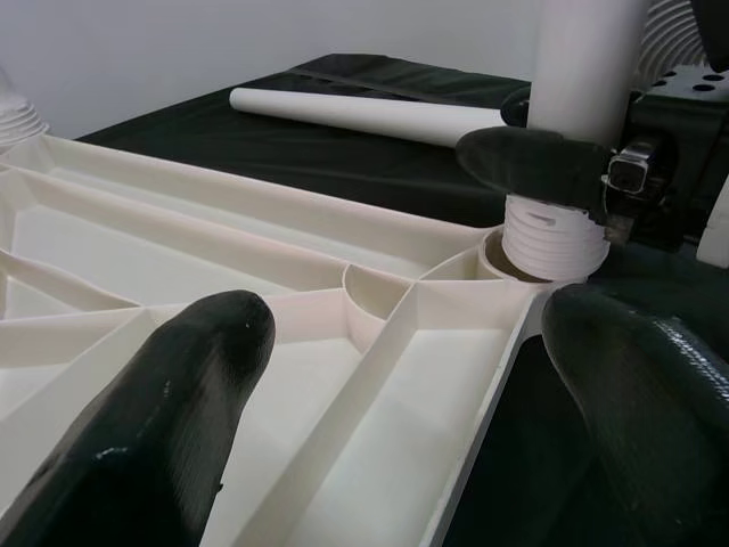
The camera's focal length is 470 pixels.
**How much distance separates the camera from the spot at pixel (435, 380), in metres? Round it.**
That's 0.20 metres.

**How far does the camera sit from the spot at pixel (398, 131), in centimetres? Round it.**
About 40 centimetres from the camera.

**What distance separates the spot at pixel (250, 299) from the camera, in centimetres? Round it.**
Somewhere near 9 centimetres.

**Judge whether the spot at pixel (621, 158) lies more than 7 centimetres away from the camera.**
yes

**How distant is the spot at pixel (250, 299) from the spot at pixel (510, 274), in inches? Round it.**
Roughly 6 inches in a straight line.

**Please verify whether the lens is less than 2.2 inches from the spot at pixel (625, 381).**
no

